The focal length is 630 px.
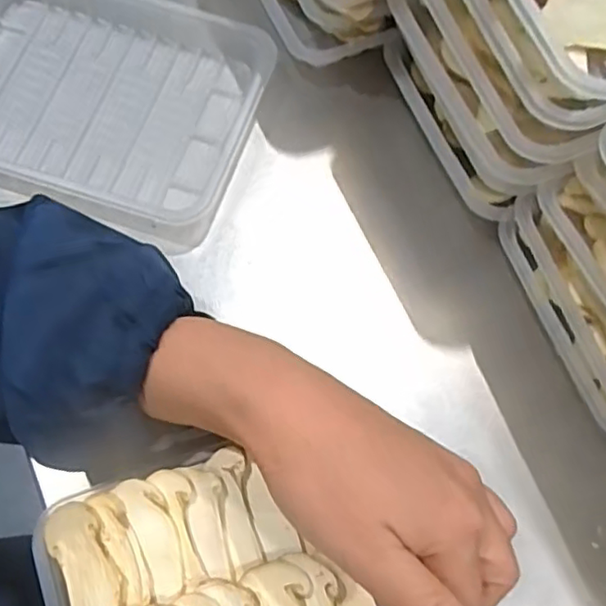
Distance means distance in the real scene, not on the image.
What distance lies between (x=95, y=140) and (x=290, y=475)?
246 mm

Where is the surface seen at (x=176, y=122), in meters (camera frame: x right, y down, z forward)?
(-0.077, -0.103, 0.377)

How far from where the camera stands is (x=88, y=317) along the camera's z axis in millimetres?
237

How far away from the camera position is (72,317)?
237 millimetres

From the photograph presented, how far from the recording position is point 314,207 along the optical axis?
0.366 m

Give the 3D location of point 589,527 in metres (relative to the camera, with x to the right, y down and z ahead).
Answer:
(0.137, 0.112, 0.311)

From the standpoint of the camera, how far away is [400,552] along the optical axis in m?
0.209

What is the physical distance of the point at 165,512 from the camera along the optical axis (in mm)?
260

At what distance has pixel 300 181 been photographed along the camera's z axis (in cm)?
37.3

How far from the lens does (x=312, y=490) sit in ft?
0.705

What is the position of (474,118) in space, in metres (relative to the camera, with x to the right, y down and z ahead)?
(0.080, -0.087, 0.327)

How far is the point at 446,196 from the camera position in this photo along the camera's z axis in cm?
38.2

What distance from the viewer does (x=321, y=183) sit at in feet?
1.218
